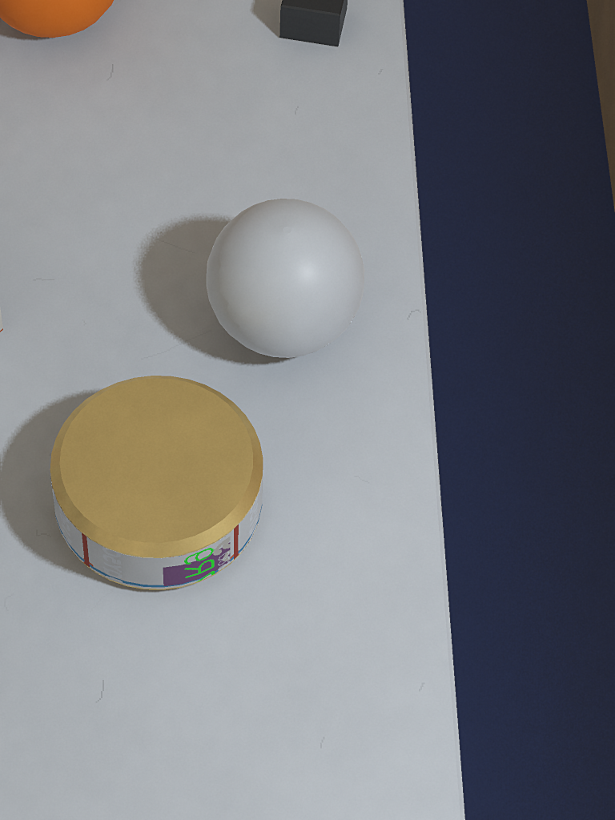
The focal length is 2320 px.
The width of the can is 3in.
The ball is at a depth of 37in.
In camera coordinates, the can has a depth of 36in.
